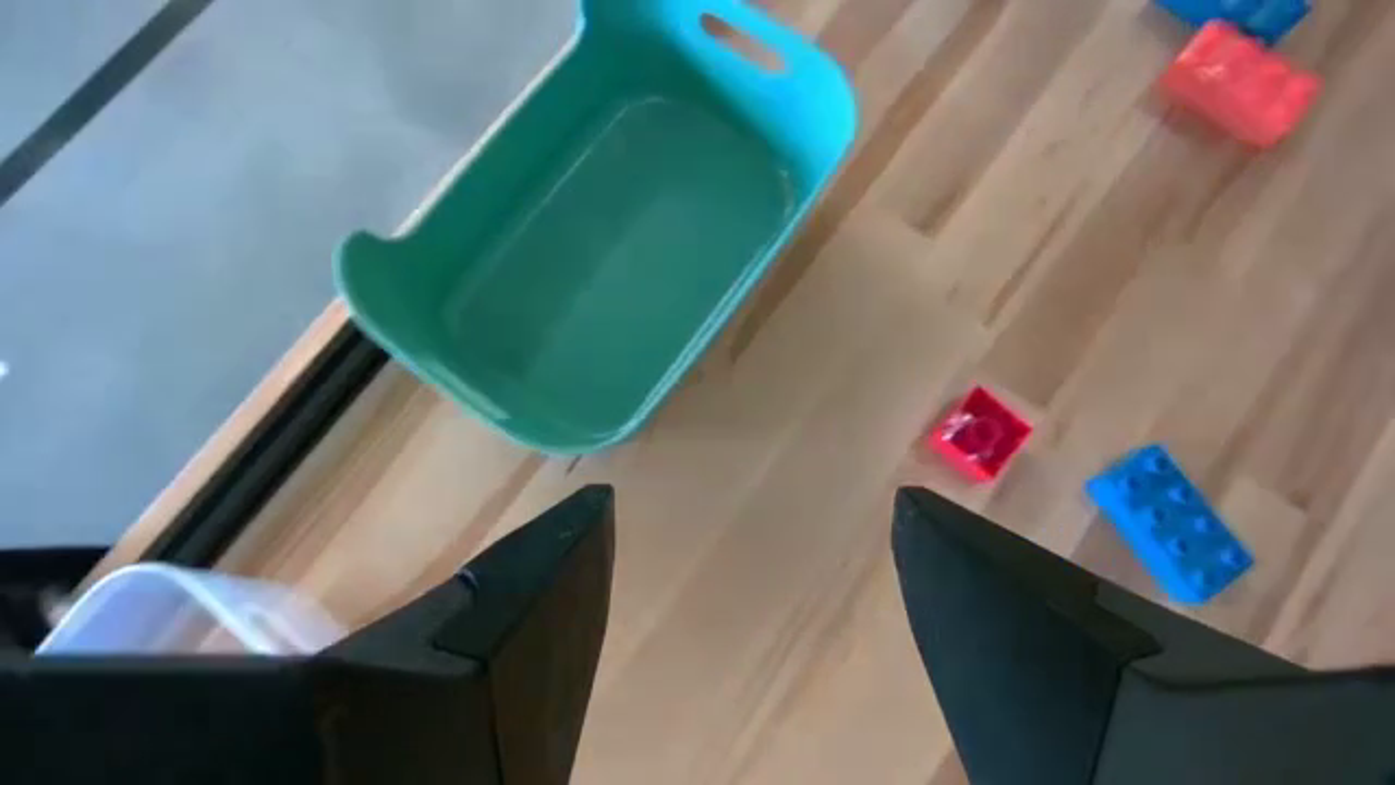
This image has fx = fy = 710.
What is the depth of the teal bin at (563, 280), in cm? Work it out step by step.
Real size ~ 13.7 cm
Edge pixels: (507, 118), (733, 309)
Size in the image = sqrt((733 - 507)**2 + (309 - 118)**2) = 296 px
Depth = focal length * real size / size in the image = 710 * 13.7 / 296 = 32.9 cm
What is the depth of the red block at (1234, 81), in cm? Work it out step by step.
Real size ~ 6.4 cm
Edge pixels: (1184, 50), (1299, 121)
Size in the image = sqrt((1299 - 1184)**2 + (121 - 50)**2) = 135 px
Depth = focal length * real size / size in the image = 710 * 6.4 / 135 = 33.7 cm
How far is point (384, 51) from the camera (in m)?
1.32
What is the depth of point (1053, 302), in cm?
34.6
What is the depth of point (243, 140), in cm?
129.0
